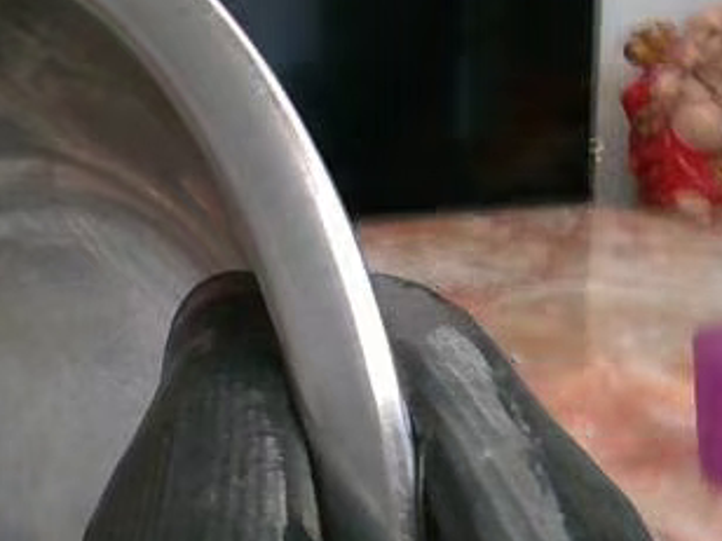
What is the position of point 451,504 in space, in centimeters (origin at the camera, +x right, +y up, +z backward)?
(0.6, -1.5, -6.3)

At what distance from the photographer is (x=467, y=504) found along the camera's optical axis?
0.063 meters

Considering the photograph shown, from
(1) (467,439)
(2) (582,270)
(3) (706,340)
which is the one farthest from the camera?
(2) (582,270)

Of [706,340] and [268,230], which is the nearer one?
[268,230]

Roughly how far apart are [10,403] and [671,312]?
33.74 inches

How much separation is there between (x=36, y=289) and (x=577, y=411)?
0.592m

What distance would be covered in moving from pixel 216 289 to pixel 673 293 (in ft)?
3.160

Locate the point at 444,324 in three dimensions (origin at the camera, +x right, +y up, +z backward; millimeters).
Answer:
(6, -4, -76)

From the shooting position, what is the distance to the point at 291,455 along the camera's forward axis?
2.48 inches

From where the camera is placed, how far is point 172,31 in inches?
3.05

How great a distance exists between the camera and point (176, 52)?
0.077 metres

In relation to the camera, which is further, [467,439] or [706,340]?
[706,340]

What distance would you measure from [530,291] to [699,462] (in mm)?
382

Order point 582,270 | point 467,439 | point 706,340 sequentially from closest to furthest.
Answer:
point 467,439 → point 706,340 → point 582,270

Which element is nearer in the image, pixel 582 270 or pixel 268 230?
pixel 268 230

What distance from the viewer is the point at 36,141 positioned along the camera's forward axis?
12.8cm

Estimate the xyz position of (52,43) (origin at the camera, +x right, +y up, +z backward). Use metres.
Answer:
(-0.037, 0.027, -0.108)

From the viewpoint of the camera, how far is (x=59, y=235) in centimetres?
13.3

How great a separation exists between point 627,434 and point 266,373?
2.034 ft

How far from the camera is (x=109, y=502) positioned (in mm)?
62

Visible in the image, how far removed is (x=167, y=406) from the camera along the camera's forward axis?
0.067 meters

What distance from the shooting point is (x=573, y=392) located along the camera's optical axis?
0.720 meters
